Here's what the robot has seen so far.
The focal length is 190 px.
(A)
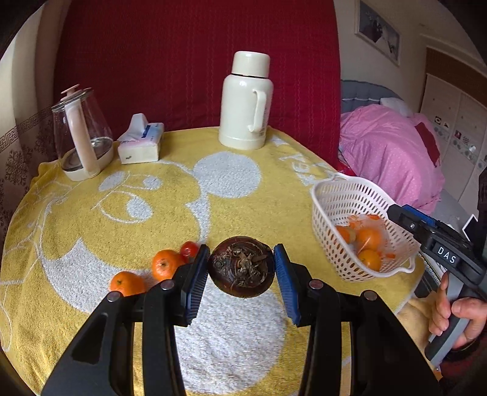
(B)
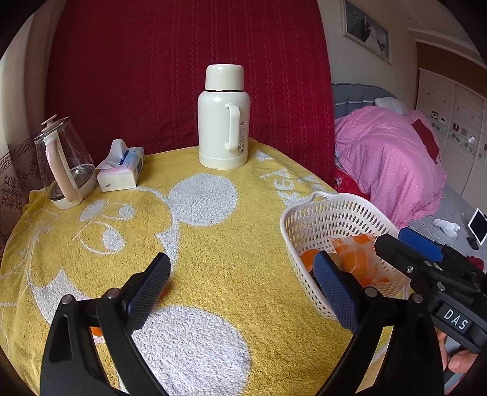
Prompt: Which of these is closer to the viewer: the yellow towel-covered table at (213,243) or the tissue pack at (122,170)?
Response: yellow towel-covered table

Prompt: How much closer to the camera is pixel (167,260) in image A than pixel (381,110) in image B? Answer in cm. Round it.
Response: 90

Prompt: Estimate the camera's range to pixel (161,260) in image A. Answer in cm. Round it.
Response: 18

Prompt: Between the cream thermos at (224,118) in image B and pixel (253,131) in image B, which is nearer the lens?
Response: cream thermos at (224,118) in image B

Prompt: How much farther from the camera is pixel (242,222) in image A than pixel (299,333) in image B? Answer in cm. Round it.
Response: 11

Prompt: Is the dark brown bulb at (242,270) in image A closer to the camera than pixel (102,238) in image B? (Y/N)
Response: Y.

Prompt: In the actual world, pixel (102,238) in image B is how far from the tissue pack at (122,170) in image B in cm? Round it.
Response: 15

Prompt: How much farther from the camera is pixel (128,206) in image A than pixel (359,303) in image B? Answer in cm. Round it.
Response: 21

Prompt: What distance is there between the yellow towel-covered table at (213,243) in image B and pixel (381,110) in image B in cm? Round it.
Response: 165

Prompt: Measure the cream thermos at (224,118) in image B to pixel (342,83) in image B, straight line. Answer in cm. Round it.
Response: 151

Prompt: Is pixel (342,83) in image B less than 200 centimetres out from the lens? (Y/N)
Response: Y.

